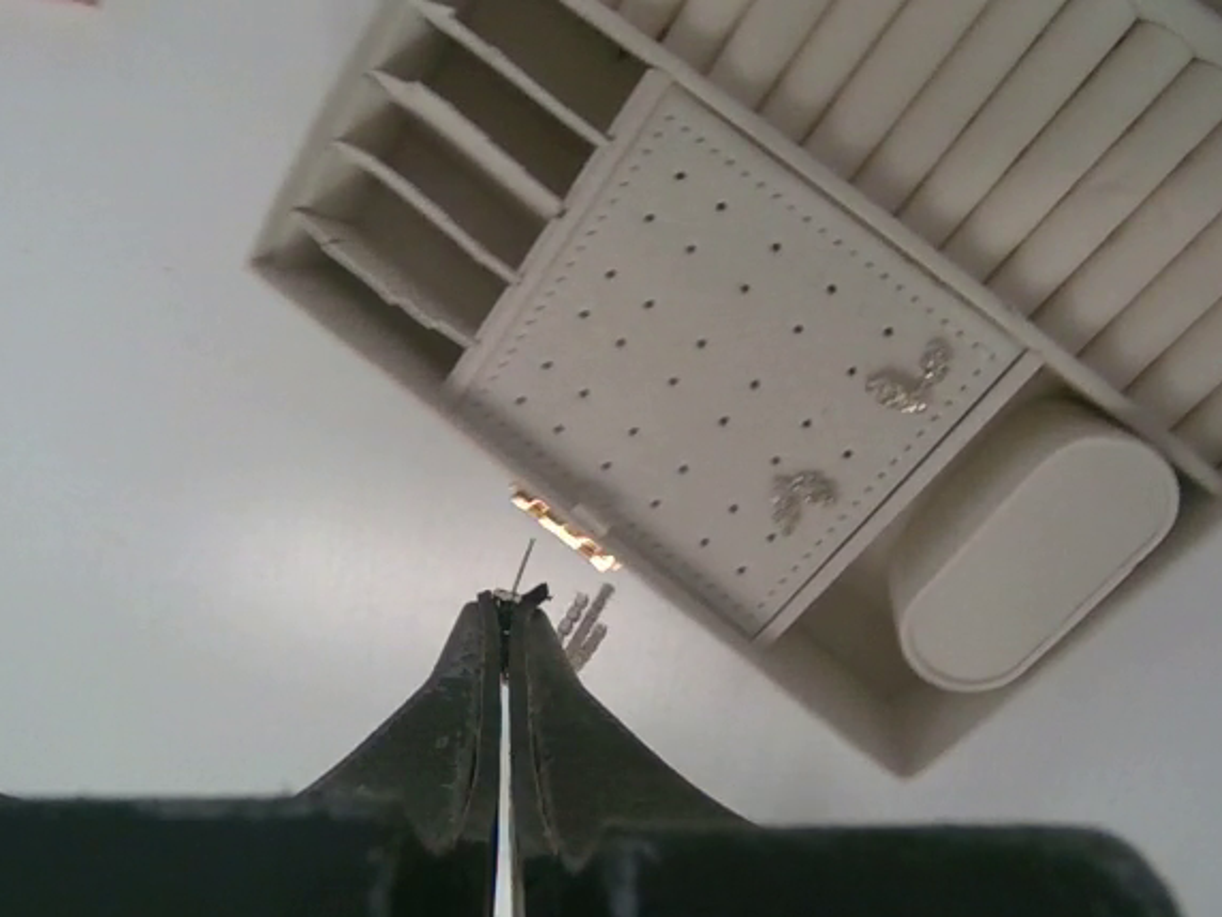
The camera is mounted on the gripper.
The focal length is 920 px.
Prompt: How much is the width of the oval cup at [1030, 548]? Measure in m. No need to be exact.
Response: Just about 0.04 metres.

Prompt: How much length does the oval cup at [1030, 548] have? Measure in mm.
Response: Maybe 70 millimetres.

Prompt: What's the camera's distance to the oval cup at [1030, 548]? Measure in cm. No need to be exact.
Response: The depth is 21 centimetres.

